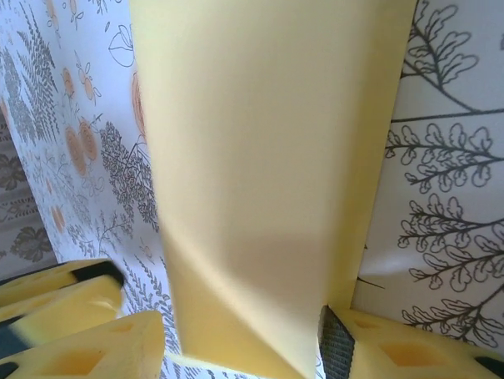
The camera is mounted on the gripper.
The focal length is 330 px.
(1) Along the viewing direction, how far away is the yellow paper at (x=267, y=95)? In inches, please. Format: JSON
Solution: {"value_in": 3}
